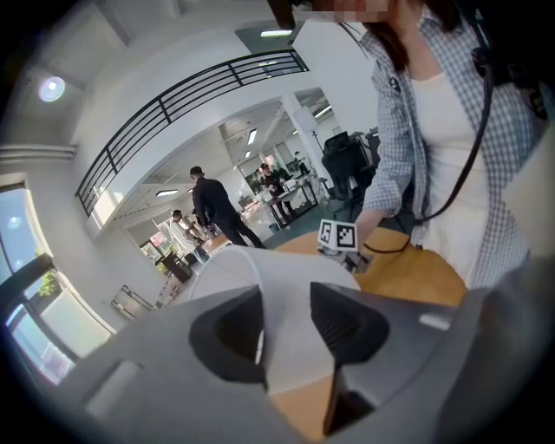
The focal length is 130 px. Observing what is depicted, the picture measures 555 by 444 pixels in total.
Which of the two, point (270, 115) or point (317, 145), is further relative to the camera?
point (270, 115)

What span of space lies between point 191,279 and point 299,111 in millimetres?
4637

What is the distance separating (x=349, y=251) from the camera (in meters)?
0.266

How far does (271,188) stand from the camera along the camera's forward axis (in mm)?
2630

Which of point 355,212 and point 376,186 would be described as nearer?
point 376,186

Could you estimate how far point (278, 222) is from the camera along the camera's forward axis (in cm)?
260.3

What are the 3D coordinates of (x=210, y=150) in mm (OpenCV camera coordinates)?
(-1780, -1746, 2764)

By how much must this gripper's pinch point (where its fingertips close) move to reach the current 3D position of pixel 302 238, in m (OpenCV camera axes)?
(0.108, 0.047, 0.634)

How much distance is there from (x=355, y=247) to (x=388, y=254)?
9.25 inches

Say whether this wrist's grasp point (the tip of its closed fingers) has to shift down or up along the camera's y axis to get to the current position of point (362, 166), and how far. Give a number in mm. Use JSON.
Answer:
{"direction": "up", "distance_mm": 704}

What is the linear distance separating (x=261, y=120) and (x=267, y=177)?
64.22 inches

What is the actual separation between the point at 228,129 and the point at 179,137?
121.4cm

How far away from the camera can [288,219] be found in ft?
8.537

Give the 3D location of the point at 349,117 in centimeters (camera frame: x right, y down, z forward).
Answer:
(115.7, -179.1, 175.8)

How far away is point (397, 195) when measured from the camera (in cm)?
26.2

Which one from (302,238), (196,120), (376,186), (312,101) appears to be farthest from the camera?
(312,101)

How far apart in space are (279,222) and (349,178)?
1577mm

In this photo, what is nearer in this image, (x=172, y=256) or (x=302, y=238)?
(x=302, y=238)

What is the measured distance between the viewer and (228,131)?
2.521m

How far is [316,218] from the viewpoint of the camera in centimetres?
220.5

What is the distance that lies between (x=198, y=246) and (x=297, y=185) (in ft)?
8.686

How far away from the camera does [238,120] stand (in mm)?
2283

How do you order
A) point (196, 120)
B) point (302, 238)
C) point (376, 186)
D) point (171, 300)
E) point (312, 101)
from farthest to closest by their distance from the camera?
point (312, 101)
point (171, 300)
point (196, 120)
point (302, 238)
point (376, 186)

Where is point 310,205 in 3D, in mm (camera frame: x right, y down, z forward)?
(597, -325, 2653)

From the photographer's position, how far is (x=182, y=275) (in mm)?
3139

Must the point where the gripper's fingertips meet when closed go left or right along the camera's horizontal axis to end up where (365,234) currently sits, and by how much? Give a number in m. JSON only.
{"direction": "right", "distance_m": 0.199}

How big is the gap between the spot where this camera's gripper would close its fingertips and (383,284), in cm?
38.5
